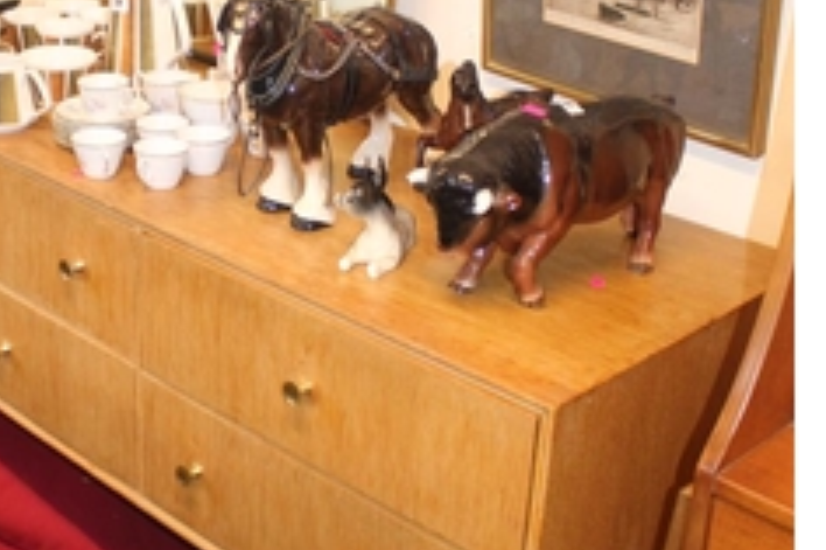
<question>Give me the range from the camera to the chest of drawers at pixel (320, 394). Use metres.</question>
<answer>About 2.2 metres</answer>
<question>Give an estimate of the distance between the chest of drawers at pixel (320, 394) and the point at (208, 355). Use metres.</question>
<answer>About 0.2 metres</answer>
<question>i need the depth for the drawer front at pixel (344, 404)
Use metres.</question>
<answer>About 2.2 metres</answer>
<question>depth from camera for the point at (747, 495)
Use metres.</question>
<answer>About 1.9 metres</answer>
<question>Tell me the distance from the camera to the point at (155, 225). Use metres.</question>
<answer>About 2.4 metres</answer>
